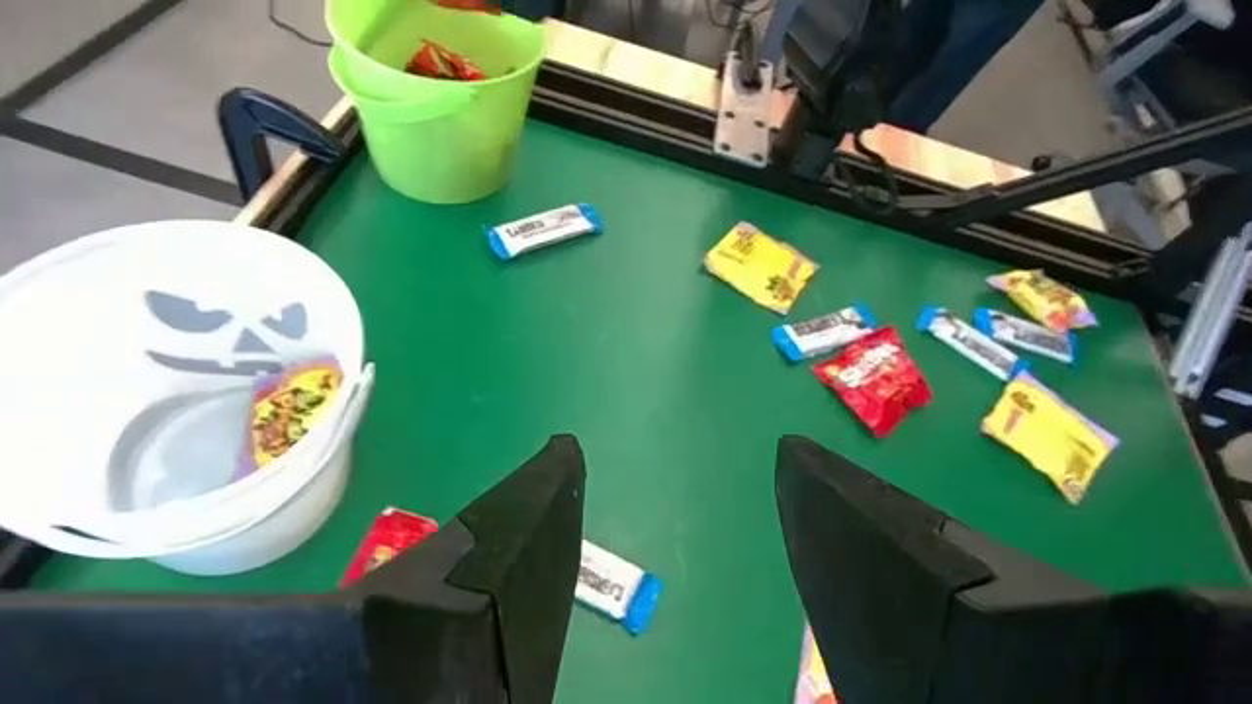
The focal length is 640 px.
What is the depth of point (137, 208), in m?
1.50
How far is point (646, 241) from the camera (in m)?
0.51
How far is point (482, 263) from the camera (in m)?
0.47
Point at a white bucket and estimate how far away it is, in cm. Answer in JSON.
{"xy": [118, 311], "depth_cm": 29.5}
